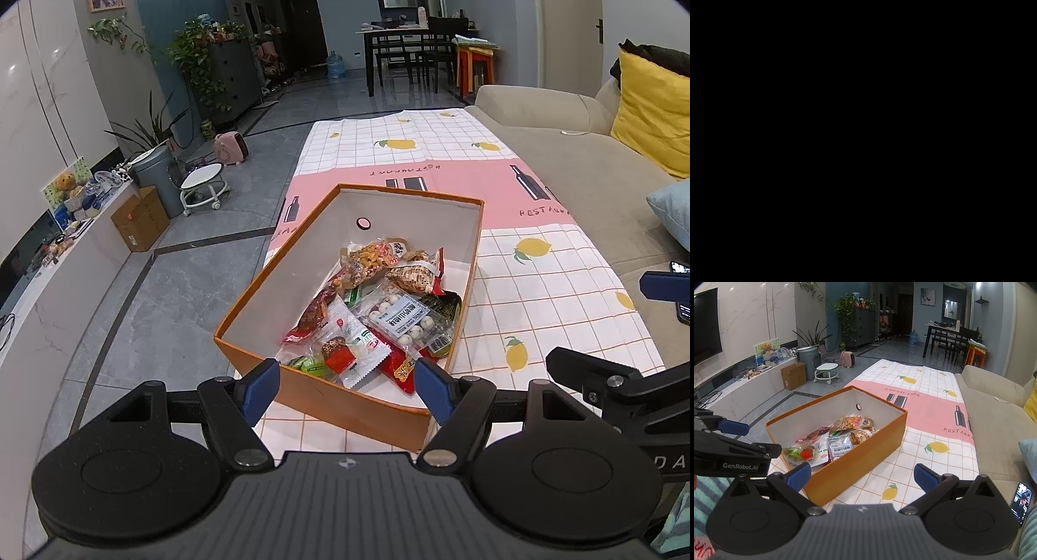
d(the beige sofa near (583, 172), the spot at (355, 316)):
71.5 centimeters
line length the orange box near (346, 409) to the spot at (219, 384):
19.6 centimeters
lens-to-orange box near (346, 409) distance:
26.9 centimeters
